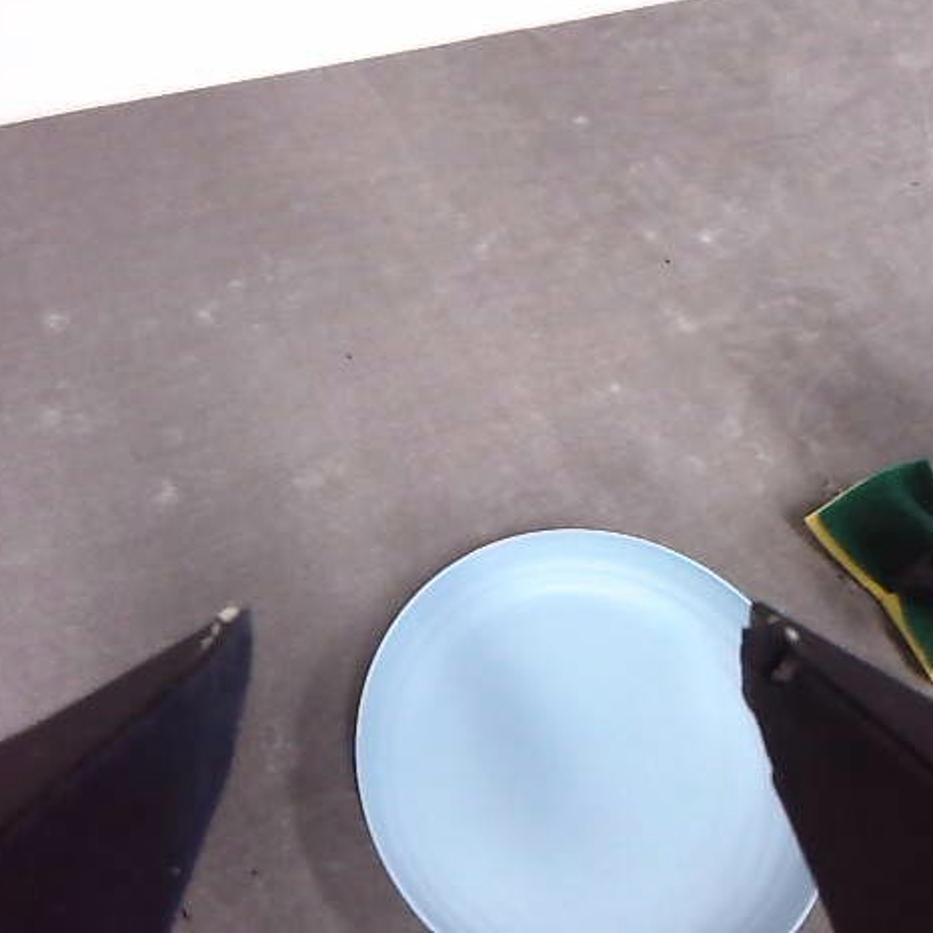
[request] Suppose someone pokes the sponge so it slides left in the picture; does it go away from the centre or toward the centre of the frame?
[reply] toward the centre
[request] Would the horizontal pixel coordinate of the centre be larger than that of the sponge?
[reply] no
